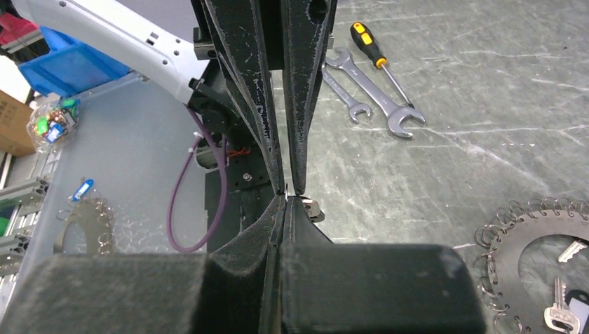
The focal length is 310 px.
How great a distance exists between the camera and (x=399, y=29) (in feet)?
1.69

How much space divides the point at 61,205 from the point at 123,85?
0.30 m

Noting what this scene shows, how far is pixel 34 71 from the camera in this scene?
70.0cm

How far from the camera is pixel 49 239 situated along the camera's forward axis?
55.9 cm

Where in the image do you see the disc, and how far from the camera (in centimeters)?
(524,255), 31.2 centimeters

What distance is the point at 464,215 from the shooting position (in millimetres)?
348

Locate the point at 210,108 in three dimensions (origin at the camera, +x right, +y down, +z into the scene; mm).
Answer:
(-106, -74, 385)

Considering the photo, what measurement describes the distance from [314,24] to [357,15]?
1.682 feet

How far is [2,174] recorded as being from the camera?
1816 millimetres

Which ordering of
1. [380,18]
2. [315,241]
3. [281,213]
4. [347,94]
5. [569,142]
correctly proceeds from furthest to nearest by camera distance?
[380,18], [347,94], [569,142], [281,213], [315,241]

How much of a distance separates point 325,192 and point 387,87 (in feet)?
0.63

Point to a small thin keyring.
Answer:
[287, 189]

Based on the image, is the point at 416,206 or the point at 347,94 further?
the point at 347,94

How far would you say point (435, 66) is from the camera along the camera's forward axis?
0.46 m

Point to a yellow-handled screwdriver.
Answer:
(374, 49)

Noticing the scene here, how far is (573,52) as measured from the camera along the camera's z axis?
0.39 meters

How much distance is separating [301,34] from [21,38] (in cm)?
140.9

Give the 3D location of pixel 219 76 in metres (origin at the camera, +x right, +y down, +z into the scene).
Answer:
(-0.095, -0.114, 0.387)

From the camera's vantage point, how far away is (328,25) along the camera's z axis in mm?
128

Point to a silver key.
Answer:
(311, 207)

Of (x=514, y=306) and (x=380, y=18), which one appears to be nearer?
(x=514, y=306)
